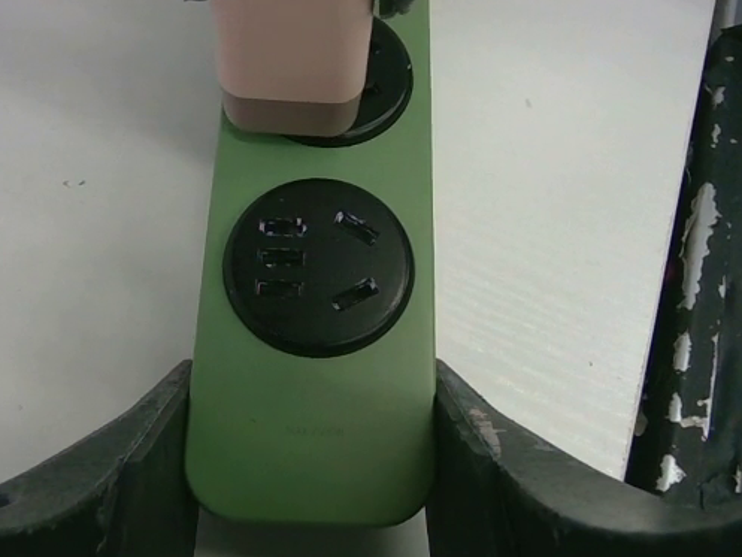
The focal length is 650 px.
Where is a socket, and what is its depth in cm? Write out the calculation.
Position in the image: (320, 257)
Endpoints: (224, 268), (412, 268)
Span in the image = 412 − 224 = 188 px
Actual span ≈ 3.6 cm
Depth = focal length × actual span / span in the image = 650 × 3.6 / 188 = 12.4 cm
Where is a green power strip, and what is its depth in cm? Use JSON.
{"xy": [311, 426], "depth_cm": 11.6}
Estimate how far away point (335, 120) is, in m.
0.126
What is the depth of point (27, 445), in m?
0.143
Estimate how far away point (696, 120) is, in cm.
21.6
